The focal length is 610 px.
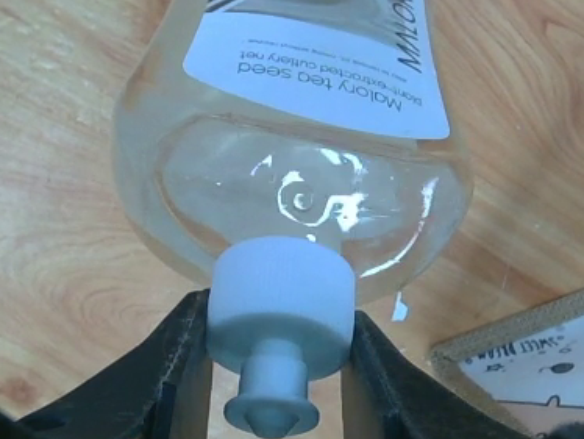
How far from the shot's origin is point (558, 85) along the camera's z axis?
29.2 cm

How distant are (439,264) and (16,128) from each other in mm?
195

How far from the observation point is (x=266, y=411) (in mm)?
119

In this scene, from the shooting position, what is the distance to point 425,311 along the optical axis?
0.294 metres

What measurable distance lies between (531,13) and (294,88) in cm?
19.0

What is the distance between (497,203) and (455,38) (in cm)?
8.0

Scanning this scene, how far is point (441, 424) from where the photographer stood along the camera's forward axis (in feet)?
0.256

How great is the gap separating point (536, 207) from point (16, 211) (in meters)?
0.237

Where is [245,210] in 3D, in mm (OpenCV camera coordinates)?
(-11, -2, 142)

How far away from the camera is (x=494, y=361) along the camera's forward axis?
0.969ft

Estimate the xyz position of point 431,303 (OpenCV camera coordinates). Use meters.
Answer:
(0.067, 0.041, 0.294)

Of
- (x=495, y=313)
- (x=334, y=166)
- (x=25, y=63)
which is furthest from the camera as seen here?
(x=495, y=313)

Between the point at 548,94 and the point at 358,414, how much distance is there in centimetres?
23.2

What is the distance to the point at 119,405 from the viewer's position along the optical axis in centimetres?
8.2

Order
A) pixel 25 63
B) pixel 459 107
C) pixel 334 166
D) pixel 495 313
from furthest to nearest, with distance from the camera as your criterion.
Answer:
pixel 495 313, pixel 459 107, pixel 25 63, pixel 334 166

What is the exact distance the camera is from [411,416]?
0.081 m

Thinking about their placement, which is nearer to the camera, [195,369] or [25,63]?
[195,369]

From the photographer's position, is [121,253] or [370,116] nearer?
[370,116]

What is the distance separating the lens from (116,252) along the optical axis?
0.839 feet

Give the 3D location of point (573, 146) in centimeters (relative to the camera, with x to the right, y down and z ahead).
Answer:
(13.8, -3.6, 30.0)

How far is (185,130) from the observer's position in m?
0.144

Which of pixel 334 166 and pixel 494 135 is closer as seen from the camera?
pixel 334 166

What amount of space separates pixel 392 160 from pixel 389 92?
16 mm
